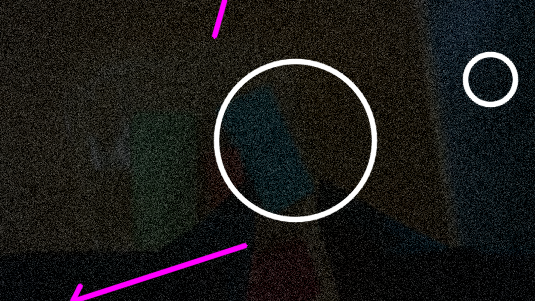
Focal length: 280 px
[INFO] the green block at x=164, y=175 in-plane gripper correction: left: 5.5cm, then up: 0.5cm
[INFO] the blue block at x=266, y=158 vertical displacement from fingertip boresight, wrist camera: up: 0.9cm
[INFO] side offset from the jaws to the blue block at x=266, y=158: left: 1.1cm
